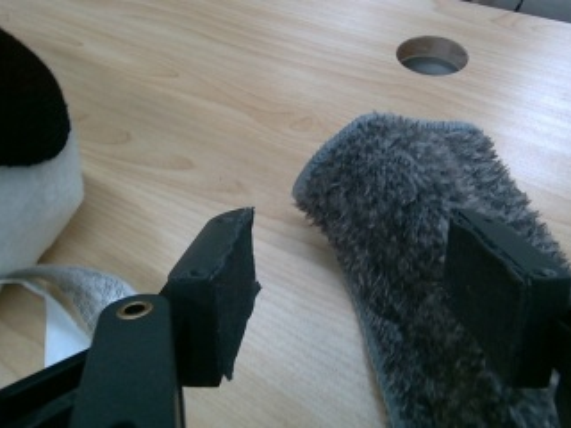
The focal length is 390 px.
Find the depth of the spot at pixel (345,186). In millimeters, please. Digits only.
144
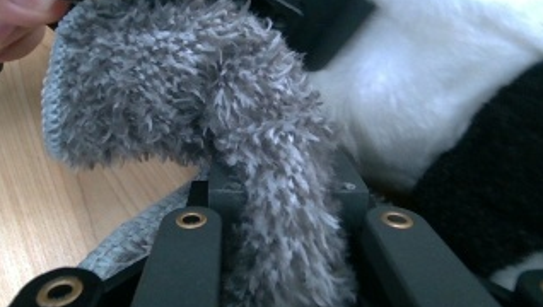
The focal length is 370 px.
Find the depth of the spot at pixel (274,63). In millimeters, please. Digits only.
87
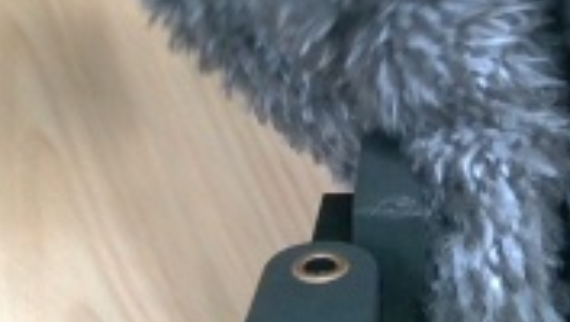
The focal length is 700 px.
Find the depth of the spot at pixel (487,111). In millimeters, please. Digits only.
80
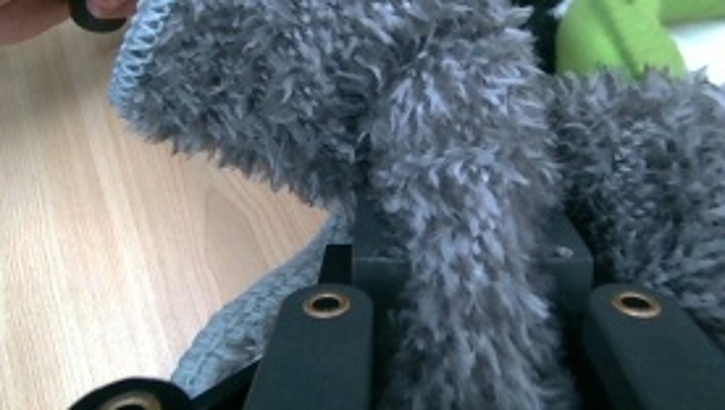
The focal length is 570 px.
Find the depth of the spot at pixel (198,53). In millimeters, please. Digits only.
102
